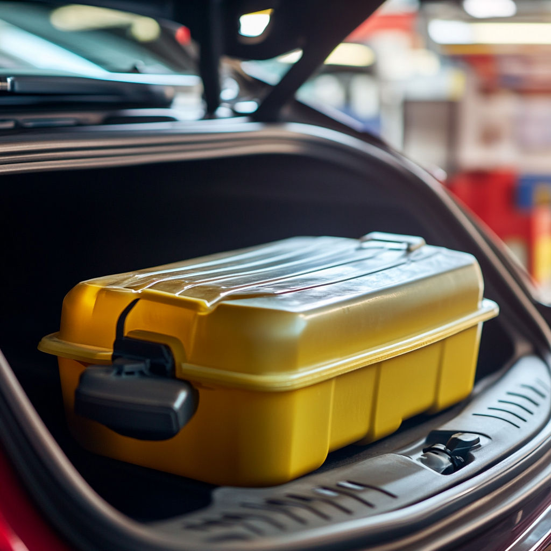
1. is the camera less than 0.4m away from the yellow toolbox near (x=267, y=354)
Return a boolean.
False
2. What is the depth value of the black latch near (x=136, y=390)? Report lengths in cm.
About 95.5cm.
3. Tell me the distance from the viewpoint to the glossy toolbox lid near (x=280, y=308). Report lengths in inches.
About 38.6in.
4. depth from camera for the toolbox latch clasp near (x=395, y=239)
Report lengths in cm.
About 126.1cm.
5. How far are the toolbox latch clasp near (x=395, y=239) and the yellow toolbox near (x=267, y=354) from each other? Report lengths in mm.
About 349mm.
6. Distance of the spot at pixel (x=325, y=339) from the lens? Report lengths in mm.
About 1001mm.
